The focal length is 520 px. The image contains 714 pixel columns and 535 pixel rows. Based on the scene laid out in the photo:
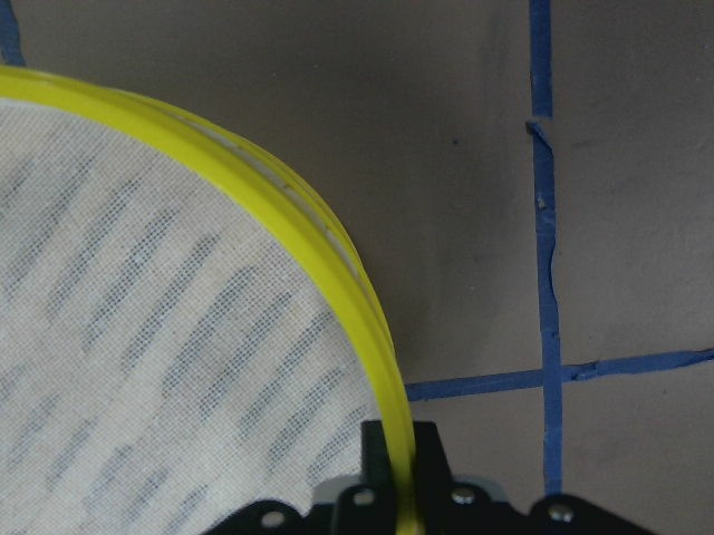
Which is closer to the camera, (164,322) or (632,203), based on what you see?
(164,322)

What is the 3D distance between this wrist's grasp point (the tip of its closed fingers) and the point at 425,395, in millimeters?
117

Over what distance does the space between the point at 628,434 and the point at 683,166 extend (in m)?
0.146

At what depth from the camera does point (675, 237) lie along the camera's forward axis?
26.5cm

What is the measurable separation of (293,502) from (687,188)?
238 millimetres

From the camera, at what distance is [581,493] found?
29.1 centimetres

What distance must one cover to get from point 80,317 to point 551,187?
0.212 meters

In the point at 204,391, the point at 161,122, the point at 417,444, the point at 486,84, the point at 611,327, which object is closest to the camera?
the point at 161,122

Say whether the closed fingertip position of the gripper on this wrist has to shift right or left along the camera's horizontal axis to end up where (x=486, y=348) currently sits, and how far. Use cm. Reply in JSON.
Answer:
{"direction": "right", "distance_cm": 5.5}

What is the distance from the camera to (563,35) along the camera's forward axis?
242mm

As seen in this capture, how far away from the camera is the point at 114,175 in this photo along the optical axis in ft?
0.477

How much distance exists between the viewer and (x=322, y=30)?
0.778 ft

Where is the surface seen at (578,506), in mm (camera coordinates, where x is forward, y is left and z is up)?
(106, -45, -49)

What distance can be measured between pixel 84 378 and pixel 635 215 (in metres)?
0.254

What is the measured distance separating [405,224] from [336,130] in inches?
2.21

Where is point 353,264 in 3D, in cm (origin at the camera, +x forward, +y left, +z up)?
(14.5, 0.2, 0.1)

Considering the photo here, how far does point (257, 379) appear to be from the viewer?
16.3cm

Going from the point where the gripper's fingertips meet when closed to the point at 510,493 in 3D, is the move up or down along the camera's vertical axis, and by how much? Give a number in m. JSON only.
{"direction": "down", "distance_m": 0.068}

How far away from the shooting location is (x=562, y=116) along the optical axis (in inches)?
9.84

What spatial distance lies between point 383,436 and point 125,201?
9.9cm

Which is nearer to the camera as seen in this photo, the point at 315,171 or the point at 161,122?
the point at 161,122

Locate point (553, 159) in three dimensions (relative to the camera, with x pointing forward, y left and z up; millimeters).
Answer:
(254, -95, 53)

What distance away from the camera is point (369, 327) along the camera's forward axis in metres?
0.131

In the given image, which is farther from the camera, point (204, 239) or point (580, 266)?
point (580, 266)

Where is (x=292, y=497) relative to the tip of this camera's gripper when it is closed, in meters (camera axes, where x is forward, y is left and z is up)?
(0.010, 0.033, -0.018)

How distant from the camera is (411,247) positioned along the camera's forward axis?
0.849ft

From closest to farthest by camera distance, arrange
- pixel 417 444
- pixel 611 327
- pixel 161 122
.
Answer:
pixel 161 122 → pixel 417 444 → pixel 611 327
